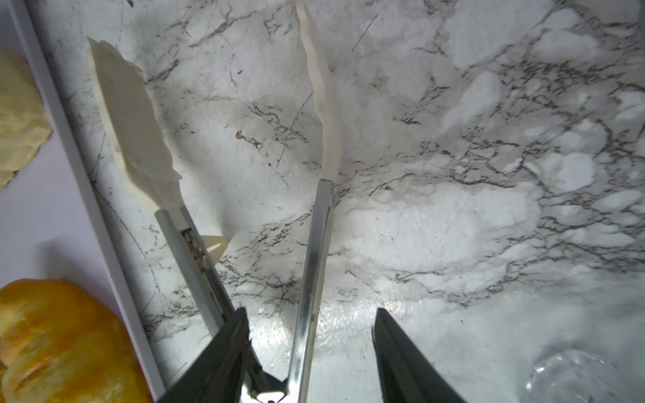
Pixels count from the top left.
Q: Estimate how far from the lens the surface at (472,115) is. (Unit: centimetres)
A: The surface at (472,115) sits about 13.5 cm away.
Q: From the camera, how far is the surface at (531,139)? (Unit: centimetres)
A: 13.4 cm, roughly.
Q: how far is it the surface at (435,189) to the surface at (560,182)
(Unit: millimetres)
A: They're about 73 mm apart.
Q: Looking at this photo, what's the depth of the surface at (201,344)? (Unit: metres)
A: The camera is 0.165 m from the surface at (201,344).
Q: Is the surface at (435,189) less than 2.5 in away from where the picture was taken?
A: no
